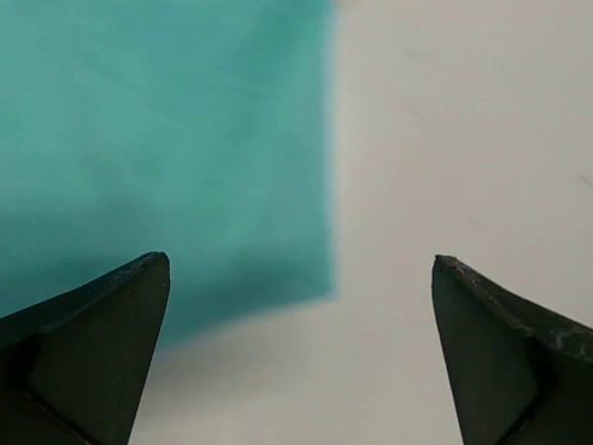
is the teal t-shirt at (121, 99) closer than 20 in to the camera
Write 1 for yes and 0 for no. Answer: 1
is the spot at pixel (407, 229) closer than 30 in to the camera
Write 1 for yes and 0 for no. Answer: 1
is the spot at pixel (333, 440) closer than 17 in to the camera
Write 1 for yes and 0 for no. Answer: 1
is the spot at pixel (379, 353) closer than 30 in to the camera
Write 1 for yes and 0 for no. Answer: 1
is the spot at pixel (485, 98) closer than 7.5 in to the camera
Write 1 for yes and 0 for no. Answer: 0
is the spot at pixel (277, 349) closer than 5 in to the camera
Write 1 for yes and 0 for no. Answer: 0
